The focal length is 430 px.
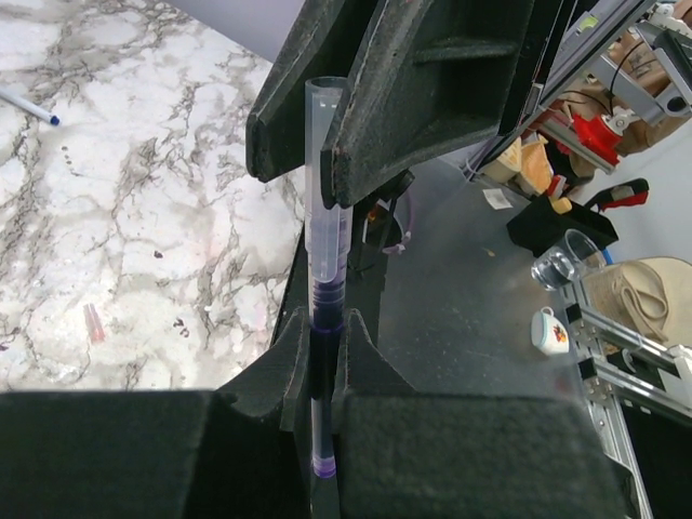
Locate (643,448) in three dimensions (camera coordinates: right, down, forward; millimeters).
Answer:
(470, 292, 668)

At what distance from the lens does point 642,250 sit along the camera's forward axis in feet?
7.704

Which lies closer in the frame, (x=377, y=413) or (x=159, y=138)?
(x=377, y=413)

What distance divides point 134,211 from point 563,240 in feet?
2.156

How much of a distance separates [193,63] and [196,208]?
0.276 metres

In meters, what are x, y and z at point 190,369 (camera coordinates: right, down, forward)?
(-0.148, 0.097, 0.393)

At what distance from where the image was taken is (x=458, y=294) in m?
0.641

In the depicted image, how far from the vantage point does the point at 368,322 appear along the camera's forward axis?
524 mm

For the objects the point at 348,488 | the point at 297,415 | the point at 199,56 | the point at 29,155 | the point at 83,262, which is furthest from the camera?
the point at 199,56

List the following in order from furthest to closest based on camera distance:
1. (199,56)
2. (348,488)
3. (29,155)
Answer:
(199,56) > (29,155) > (348,488)

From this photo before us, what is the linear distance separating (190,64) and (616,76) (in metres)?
0.661

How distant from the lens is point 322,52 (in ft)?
0.285

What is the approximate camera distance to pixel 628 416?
0.693 m

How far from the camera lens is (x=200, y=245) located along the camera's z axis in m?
0.468

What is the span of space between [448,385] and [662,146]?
2.643 metres

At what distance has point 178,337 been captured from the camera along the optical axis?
1.322 ft

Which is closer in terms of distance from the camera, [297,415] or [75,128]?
[297,415]

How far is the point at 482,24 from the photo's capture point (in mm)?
117

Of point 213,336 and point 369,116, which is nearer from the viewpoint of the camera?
point 369,116

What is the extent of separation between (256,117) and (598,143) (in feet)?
4.965

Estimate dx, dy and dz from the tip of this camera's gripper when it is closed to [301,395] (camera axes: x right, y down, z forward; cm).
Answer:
(-0.3, 0.6, -6.8)

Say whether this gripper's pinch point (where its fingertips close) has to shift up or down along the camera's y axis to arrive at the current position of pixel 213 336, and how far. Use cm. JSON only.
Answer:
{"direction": "down", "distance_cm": 5.3}

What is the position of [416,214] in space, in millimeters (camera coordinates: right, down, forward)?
(110, -83, 698)

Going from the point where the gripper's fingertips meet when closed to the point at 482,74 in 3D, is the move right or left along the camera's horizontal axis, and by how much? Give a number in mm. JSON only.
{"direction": "right", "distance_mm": 45}

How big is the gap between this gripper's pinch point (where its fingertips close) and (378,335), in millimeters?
381

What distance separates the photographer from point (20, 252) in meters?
0.372

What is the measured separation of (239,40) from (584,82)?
114.1 cm
